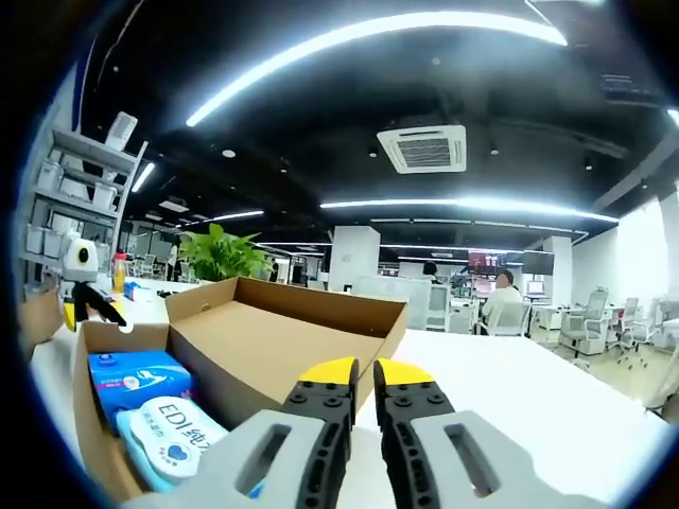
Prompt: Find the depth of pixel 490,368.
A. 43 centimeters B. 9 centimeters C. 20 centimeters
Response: A.

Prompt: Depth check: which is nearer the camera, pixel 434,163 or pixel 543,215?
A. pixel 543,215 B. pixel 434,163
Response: B.

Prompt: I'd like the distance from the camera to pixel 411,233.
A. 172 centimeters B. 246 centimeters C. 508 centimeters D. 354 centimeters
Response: C.

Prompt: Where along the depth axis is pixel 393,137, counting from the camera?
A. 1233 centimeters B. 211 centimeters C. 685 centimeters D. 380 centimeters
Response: B.

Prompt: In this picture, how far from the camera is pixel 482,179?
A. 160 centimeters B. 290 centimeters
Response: B.

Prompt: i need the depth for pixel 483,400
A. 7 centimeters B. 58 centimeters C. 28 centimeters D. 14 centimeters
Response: C.

